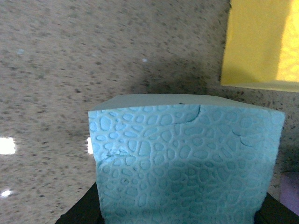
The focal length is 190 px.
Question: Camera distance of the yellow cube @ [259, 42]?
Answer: around 7.2 centimetres

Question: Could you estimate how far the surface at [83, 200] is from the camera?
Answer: around 6.5 centimetres

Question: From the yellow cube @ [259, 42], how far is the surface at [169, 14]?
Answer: around 6.3 centimetres

